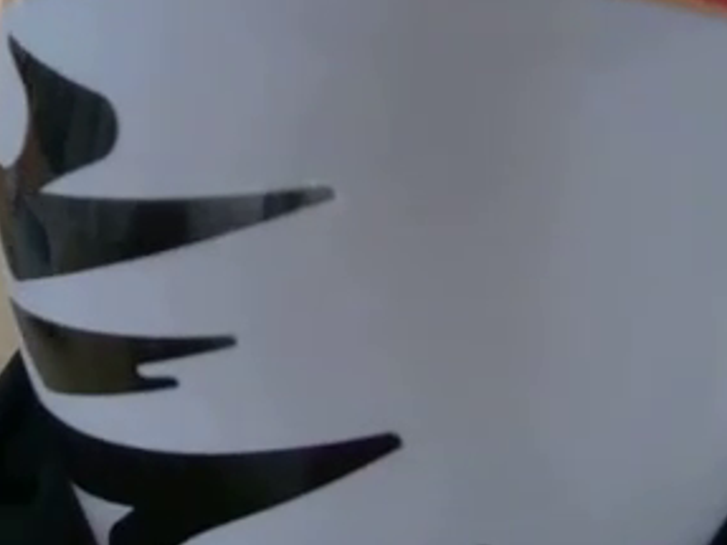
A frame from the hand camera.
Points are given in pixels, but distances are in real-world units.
What's the distance between the spot at (588,226) and the spot at (160,176)? Answer: 30 mm
Could you estimate how far the spot at (160,176) is from the camera? Answer: 57 mm
Where along the depth axis is the spot at (201,452), counting from the camera? Answer: 65 mm
How far from the camera would you say the spot at (183,543) is? Answer: 70 mm
In this picture, how far from the camera is the spot at (69,224)? Answer: 62 mm
Camera distance of the spot at (588,226)? Answer: 58 mm
What depth would a depth sensor at the camera report for the spot at (120,168)? Answer: 58 mm
